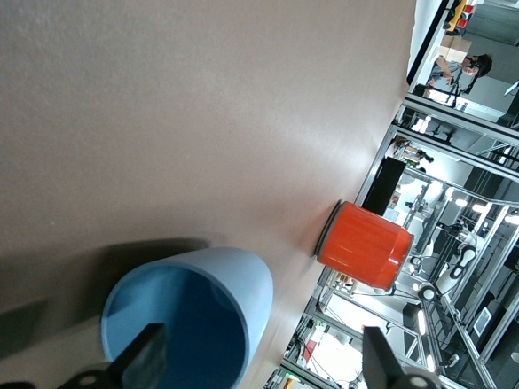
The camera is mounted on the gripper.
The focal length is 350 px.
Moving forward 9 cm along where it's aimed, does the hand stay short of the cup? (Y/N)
N.
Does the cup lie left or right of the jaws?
left
